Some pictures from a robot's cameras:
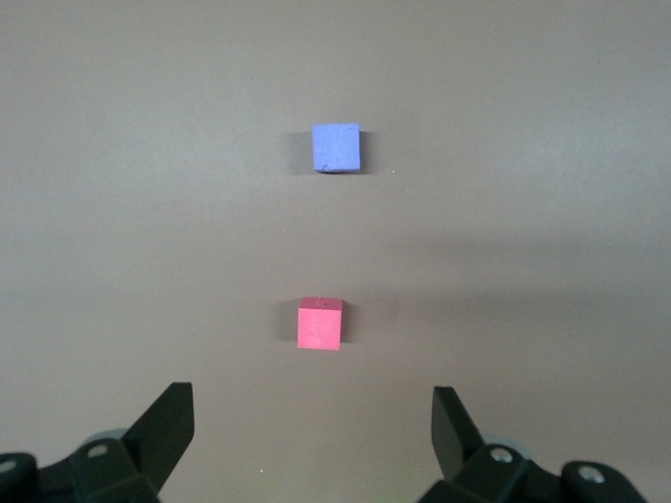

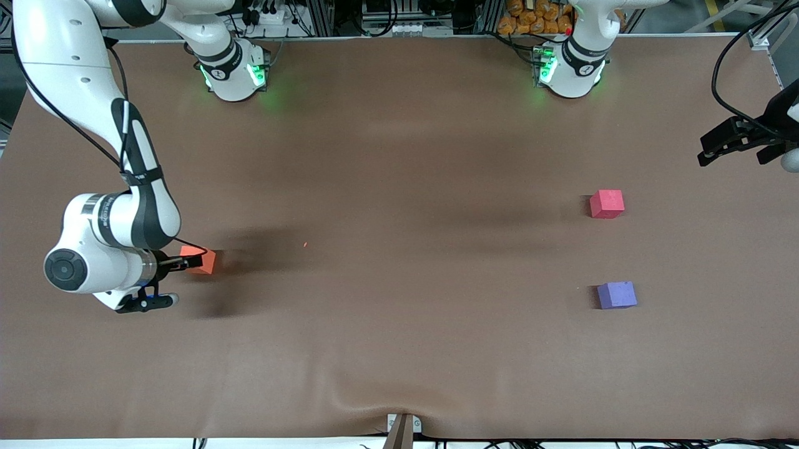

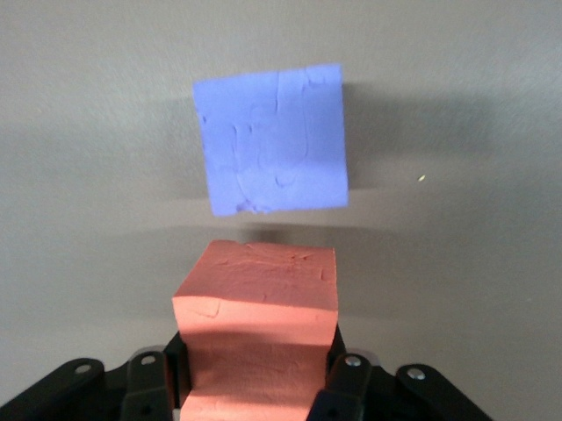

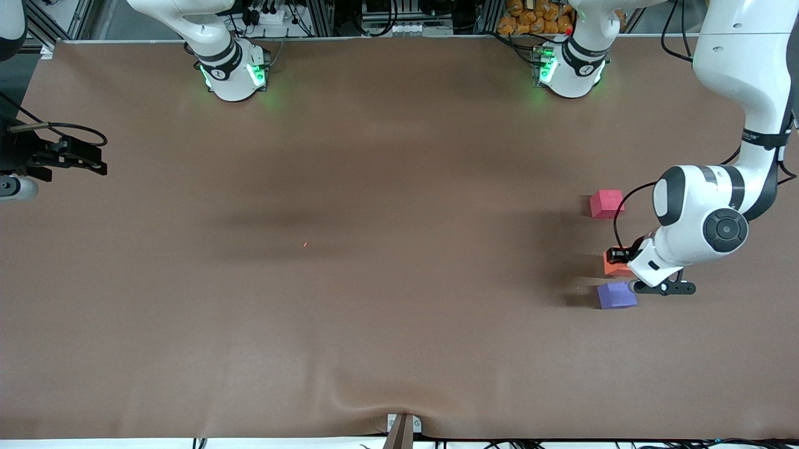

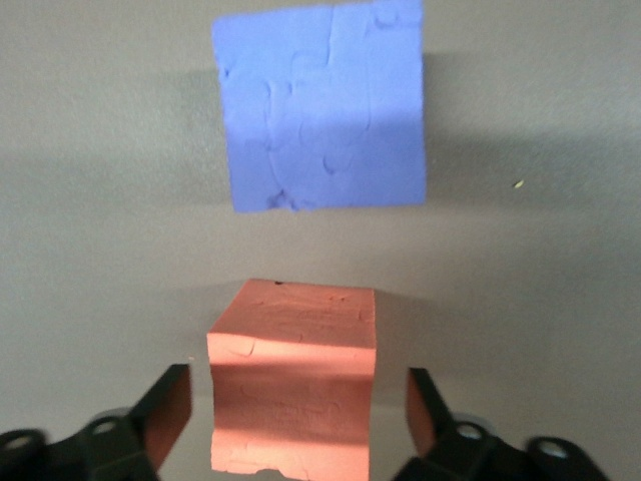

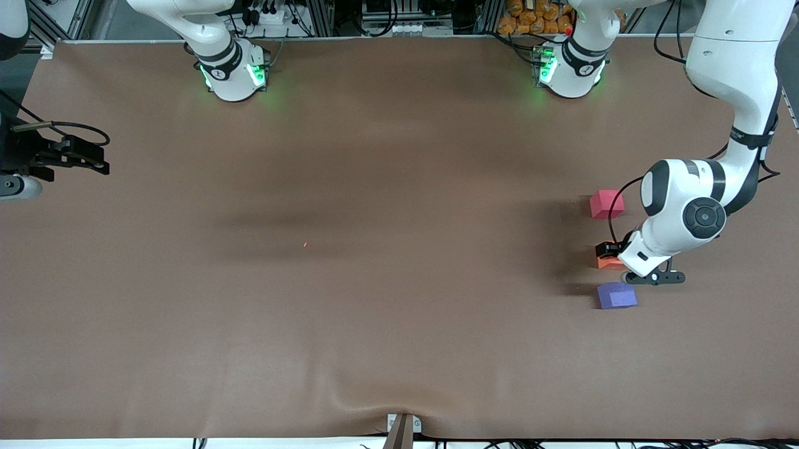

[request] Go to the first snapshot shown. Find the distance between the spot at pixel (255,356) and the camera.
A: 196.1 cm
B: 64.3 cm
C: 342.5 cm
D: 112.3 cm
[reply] B: 64.3 cm
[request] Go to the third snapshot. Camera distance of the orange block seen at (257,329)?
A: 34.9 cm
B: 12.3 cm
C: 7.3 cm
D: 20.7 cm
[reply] B: 12.3 cm
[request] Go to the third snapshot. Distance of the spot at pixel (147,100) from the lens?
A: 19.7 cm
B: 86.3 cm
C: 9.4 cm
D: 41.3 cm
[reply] A: 19.7 cm
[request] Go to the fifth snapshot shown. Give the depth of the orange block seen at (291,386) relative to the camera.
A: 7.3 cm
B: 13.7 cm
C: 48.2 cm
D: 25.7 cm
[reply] B: 13.7 cm
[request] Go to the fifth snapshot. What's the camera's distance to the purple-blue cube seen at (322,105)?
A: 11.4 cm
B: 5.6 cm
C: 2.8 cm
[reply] A: 11.4 cm
